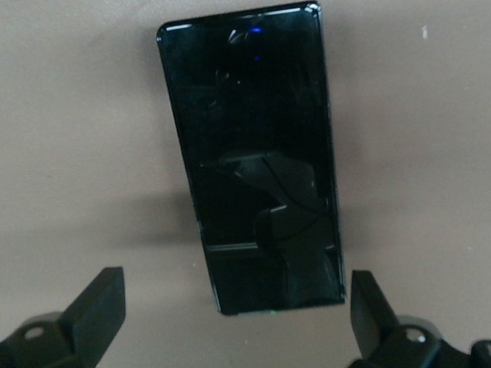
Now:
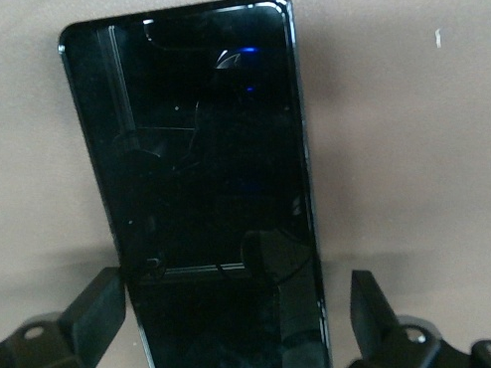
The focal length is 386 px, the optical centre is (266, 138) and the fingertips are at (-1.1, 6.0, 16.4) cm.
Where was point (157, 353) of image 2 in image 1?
[217, 277]
